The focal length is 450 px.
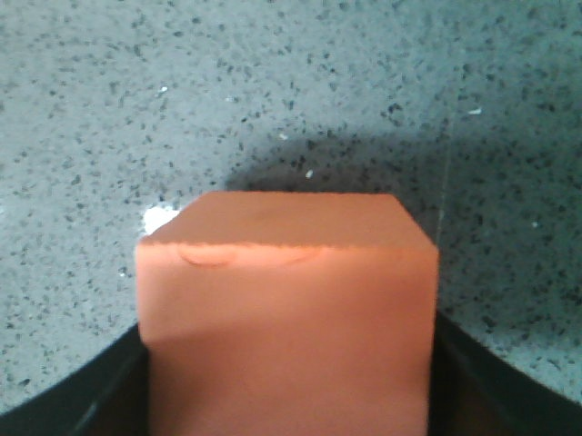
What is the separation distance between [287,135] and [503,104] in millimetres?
65

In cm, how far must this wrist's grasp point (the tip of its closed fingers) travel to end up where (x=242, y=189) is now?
5.5

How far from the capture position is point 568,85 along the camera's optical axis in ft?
0.423

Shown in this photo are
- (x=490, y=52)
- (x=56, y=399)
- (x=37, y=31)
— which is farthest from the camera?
(x=37, y=31)

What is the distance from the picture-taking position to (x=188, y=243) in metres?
0.089

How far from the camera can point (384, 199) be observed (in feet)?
0.420

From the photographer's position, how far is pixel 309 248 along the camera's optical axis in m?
0.086

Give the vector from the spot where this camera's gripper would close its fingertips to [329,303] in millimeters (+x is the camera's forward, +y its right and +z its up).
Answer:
(-29, 5, 13)

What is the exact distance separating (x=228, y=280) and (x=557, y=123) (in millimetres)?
107

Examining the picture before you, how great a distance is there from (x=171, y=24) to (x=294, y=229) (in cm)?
8.9

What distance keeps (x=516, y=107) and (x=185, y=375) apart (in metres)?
0.116

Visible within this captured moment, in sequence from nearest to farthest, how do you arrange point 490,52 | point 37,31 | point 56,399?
point 56,399 → point 490,52 → point 37,31

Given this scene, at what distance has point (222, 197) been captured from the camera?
127 mm

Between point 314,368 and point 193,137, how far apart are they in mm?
91

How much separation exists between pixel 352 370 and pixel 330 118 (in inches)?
3.16

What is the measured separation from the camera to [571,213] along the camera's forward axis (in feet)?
0.443

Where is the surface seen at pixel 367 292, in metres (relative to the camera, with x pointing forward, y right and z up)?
(0.086, 0.015, -0.016)

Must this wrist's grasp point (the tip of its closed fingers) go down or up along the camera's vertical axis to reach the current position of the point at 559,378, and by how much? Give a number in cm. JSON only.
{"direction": "down", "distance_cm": 2.3}

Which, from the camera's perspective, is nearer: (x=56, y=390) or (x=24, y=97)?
(x=56, y=390)

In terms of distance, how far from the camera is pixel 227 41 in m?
0.143

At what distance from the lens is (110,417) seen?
2.81 inches

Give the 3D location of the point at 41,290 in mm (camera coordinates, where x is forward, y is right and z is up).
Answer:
(173, -94, -32)

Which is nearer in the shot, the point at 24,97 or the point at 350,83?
the point at 350,83

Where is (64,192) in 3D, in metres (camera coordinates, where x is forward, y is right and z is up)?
(0.163, -0.081, 0.006)

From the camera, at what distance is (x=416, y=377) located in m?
0.089

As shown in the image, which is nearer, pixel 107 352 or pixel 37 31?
pixel 107 352

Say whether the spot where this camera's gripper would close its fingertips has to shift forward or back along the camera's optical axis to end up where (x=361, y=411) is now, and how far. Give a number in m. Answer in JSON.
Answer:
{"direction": "back", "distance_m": 0.025}
